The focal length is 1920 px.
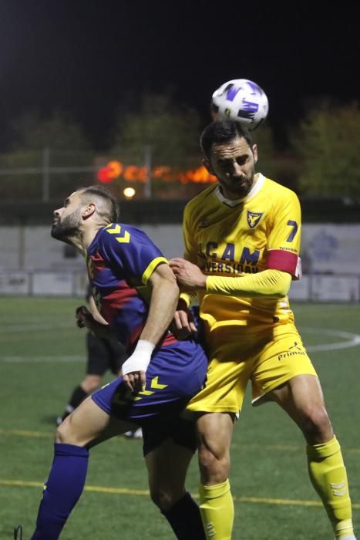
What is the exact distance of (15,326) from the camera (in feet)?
174

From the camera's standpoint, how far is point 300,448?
19.3 m

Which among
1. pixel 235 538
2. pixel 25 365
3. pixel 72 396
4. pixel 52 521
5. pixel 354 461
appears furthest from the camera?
pixel 25 365

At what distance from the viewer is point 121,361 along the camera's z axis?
2131cm

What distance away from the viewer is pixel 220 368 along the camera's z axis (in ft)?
34.9

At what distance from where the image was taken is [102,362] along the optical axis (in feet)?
70.5

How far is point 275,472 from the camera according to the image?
17.0 metres

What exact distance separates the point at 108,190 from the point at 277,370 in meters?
1.38

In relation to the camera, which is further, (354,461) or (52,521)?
(354,461)

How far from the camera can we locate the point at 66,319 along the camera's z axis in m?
59.6

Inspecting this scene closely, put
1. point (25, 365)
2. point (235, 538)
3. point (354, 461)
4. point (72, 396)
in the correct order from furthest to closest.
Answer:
point (25, 365), point (72, 396), point (354, 461), point (235, 538)

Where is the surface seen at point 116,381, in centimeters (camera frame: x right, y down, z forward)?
(-33, 57, 990)

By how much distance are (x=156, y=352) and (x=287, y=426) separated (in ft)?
39.6

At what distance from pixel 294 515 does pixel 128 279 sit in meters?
4.68

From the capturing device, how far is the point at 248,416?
23385 mm

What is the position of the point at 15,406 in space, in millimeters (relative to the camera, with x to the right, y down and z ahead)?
(-2138, 1782, 25008)

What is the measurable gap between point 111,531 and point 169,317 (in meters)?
4.01

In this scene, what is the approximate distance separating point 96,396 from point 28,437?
1085 cm

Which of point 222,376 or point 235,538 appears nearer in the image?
point 222,376

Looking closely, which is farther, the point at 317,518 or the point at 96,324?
the point at 317,518

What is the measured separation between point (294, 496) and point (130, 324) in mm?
5619

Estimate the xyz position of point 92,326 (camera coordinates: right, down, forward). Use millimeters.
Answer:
(-499, 322, 10904)

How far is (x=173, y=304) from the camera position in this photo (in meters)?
9.64
